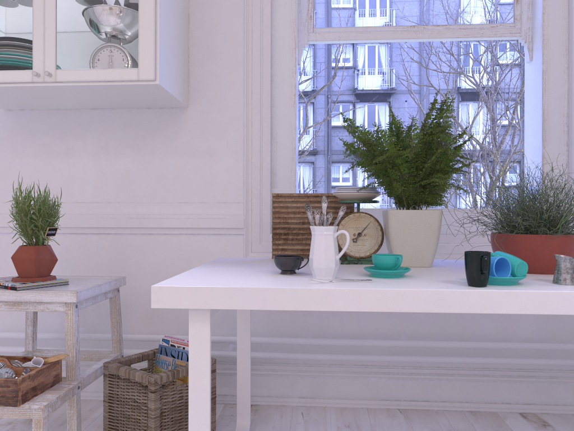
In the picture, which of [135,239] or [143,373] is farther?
[135,239]

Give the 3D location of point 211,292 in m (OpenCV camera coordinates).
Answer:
(-0.17, 0.17, 1.09)

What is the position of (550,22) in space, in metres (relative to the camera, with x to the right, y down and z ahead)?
(1.09, -0.80, 2.06)

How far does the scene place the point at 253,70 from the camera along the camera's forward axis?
82.7 inches

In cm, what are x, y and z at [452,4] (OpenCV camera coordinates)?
(73, -93, 220)

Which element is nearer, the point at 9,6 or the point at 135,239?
the point at 9,6

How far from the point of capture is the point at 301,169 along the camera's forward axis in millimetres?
5440

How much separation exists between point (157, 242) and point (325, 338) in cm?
82

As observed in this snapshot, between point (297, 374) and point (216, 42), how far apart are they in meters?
1.44

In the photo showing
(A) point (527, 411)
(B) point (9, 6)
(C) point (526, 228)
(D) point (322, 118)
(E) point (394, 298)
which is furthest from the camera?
(D) point (322, 118)

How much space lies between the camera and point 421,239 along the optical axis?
1486 millimetres

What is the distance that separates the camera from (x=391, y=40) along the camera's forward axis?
2.20 m

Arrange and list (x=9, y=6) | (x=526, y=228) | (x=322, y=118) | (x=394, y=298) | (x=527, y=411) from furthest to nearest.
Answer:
(x=322, y=118), (x=527, y=411), (x=9, y=6), (x=526, y=228), (x=394, y=298)

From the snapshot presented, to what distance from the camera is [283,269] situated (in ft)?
4.31

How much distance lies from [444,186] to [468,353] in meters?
0.91

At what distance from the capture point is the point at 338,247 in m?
1.62

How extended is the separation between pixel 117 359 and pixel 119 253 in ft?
1.79

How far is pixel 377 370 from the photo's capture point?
2.07 metres

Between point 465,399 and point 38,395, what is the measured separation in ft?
5.15

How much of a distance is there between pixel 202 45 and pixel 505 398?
6.32 ft

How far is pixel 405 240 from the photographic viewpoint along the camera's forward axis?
1489mm

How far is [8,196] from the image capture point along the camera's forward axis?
2.19 m
